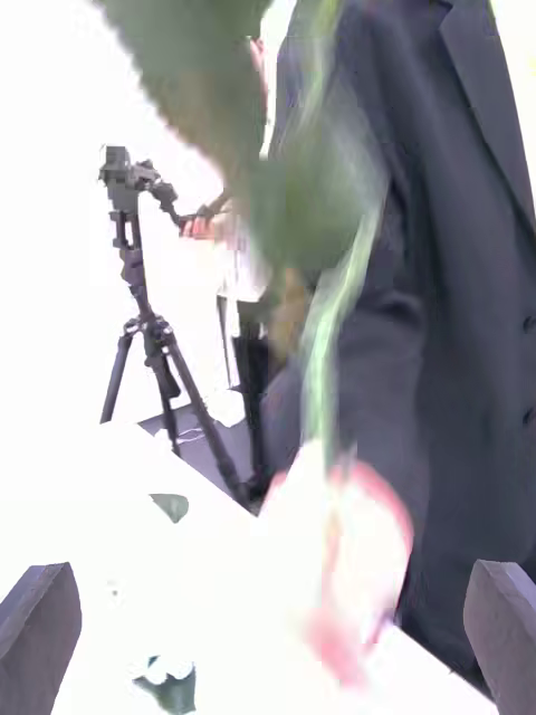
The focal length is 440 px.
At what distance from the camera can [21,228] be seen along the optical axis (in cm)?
192.7

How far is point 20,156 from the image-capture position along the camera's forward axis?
1835 millimetres

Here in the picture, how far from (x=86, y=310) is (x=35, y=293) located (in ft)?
0.82

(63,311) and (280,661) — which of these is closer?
(280,661)

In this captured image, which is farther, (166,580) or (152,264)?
(152,264)

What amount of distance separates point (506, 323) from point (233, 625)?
18.76 inches

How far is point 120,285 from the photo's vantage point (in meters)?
2.26

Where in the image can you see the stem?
[324,335]

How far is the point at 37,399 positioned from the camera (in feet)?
7.12

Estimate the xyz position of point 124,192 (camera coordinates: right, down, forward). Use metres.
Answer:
(-0.321, -0.388, 1.017)

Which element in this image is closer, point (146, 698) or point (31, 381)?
point (146, 698)

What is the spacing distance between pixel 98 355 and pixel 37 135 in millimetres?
1042

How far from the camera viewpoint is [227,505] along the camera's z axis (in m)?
0.77

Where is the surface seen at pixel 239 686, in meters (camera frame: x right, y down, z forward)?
(-0.025, 0.362, 0.480)

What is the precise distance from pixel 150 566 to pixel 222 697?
0.23m

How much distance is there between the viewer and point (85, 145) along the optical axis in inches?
76.60

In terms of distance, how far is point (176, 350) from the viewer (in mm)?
1247

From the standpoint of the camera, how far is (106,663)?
0.52m
